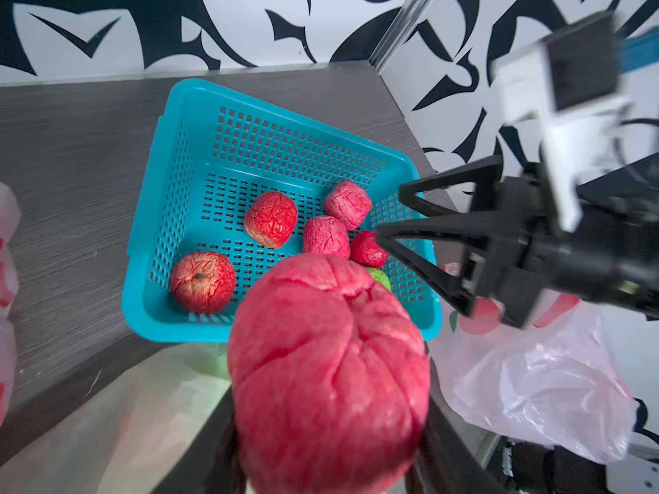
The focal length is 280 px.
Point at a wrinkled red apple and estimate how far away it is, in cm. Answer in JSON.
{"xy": [328, 376], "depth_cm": 6.6}
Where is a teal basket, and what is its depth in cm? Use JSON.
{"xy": [151, 238], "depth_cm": 23.8}
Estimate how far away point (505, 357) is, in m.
0.317
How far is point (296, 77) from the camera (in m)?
0.551
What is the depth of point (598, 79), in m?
0.121
